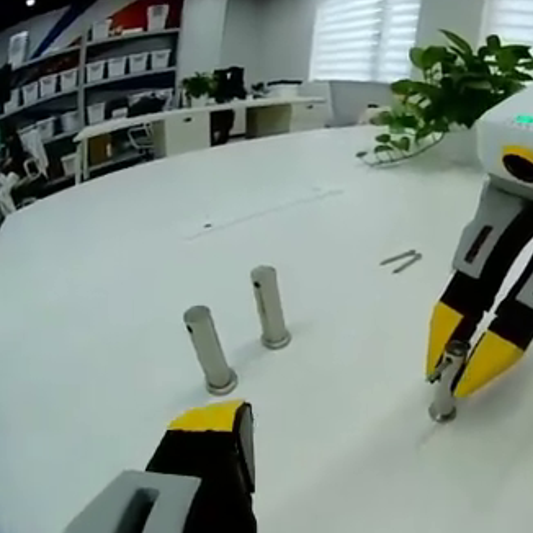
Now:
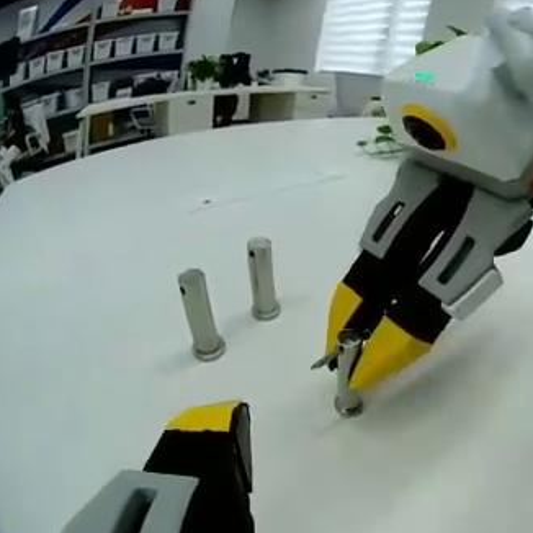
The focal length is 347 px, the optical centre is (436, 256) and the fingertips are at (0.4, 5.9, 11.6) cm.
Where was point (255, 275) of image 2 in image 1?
[262, 305]
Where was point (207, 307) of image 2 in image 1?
[216, 342]
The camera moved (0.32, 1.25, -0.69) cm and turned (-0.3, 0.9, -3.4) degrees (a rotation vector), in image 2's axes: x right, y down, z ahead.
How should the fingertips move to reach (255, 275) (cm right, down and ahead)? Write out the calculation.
Match in image 1: (262, 305)
Lens distortion: too large to triangulate
Depth: about 23.4 cm
Right of the camera: about -13.5 cm
Down from the camera: about 1.4 cm
Offset = (right, down, depth) - fingertips = (-13.5, 1.4, 23.4) - (0.4, 5.9, 11.6) = (-13.9, -4.5, 11.8) cm
Between the fingers? no
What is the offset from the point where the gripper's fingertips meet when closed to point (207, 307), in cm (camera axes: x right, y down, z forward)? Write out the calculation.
Match in image 1: (216, 342)
Lens distortion: too large to triangulate
Depth: about 19.2 cm
Right of the camera: about -15.2 cm
Down from the camera: about 3.4 cm
Offset = (right, down, depth) - fingertips = (-15.2, 3.4, 19.2) - (0.4, 5.9, 11.6) = (-15.6, -2.5, 7.6) cm
Between the fingers? no
